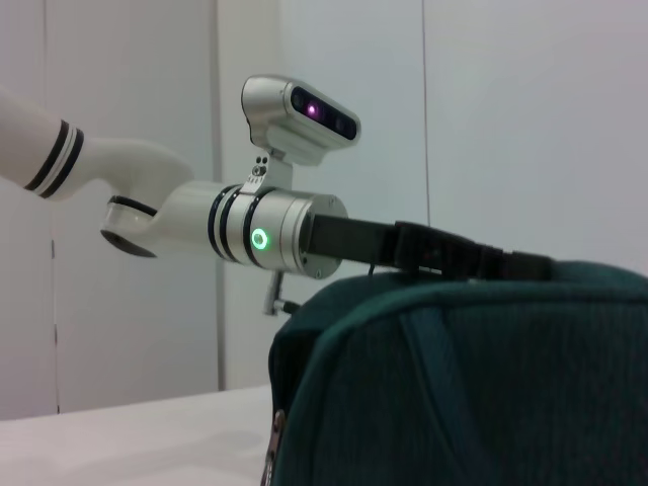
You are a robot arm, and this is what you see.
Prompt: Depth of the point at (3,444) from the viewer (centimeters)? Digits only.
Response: 60

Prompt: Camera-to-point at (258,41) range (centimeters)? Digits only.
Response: 112

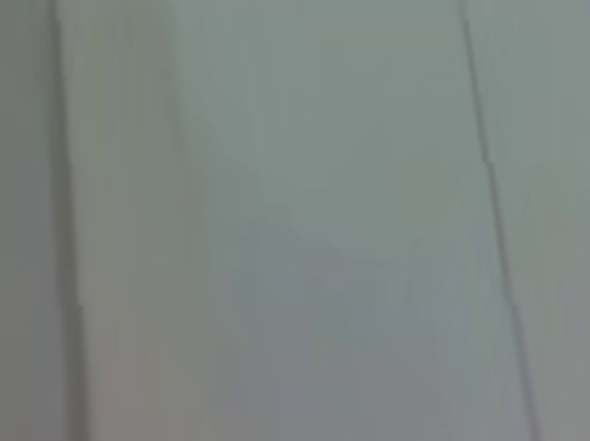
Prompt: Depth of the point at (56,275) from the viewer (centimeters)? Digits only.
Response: 136

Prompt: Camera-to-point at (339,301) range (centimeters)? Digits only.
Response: 86

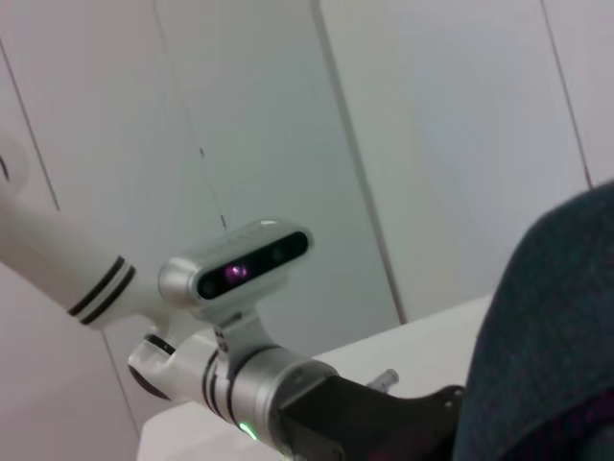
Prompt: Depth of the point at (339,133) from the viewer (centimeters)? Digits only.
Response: 131

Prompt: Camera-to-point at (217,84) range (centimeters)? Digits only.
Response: 127

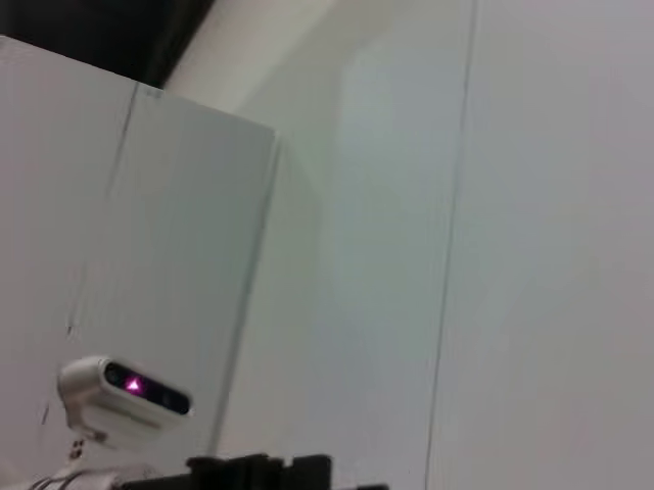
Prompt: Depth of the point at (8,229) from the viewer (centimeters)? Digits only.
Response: 122

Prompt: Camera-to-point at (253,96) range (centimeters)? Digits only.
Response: 166

